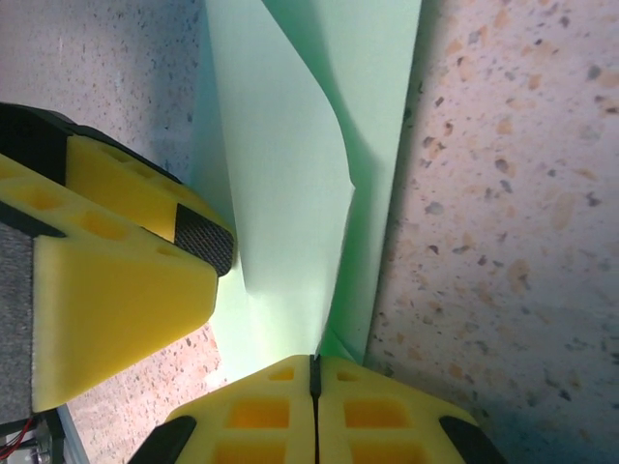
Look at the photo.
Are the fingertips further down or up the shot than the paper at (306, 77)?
down
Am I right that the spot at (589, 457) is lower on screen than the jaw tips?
yes
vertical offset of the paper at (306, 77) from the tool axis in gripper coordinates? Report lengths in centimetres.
up: 6.6 cm
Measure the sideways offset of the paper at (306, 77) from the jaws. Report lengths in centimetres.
left: 0.3 cm
